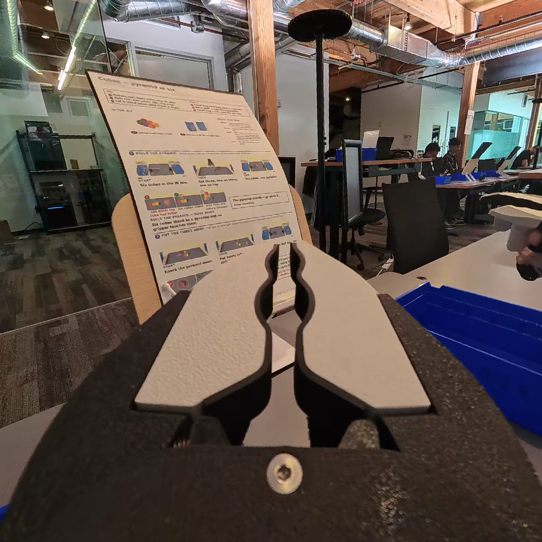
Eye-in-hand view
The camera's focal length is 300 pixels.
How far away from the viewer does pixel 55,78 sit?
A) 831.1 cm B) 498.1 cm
B)
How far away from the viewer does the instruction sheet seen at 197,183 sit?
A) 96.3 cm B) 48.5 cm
B)
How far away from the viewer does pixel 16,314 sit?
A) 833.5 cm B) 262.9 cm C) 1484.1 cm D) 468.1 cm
B)
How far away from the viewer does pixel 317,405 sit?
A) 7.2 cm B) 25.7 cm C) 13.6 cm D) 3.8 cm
A)
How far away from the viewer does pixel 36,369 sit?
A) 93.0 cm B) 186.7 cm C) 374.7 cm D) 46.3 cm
B)
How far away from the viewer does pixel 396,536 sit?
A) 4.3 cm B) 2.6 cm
A)
